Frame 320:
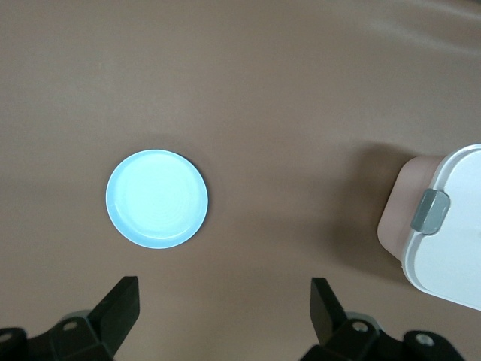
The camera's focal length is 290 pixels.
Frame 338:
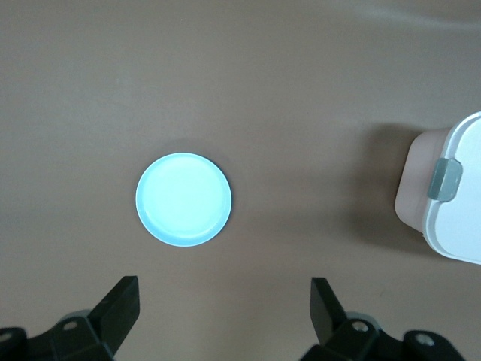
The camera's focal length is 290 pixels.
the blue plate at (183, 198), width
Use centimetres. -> Something like 18.7 centimeters.
